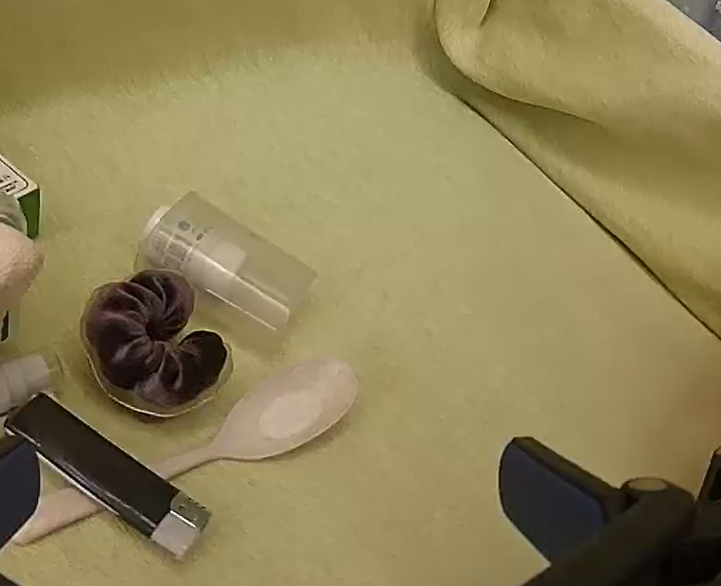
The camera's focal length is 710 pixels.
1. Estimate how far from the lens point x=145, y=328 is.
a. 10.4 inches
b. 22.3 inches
a
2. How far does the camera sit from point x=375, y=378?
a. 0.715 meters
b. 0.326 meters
b
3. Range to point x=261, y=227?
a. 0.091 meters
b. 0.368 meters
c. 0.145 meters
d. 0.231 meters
b
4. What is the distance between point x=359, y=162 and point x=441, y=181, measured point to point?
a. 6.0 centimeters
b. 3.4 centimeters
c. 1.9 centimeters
a
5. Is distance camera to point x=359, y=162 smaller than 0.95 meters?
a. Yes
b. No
a
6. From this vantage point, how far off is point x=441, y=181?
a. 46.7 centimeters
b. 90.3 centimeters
a
